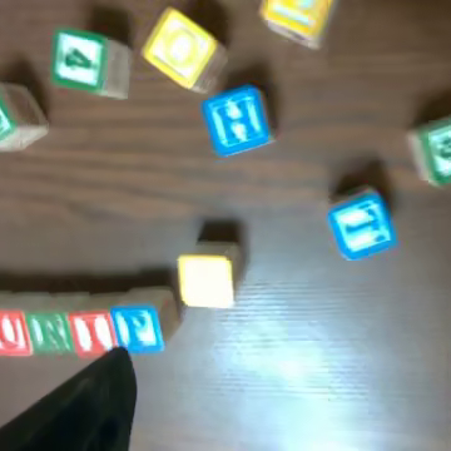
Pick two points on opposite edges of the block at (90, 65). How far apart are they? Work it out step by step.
Real size ≈ 3.0 cm
Edges: (86, 90), (96, 34)
Size in the image = √((96 − 86)² + (90 − 34)²) = 57 px
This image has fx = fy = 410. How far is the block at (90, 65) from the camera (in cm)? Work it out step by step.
Distance = focal length × real size ÷ size in the image = 410 × 3.0 ÷ 57 = 21.6 cm
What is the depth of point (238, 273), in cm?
25.7
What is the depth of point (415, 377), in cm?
27.5
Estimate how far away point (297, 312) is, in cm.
27.4
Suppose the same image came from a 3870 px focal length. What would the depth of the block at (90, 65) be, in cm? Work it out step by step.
Distance = focal length × real size ÷ size in the image = 3870 × 3.0 ÷ 57 = 203.7 cm
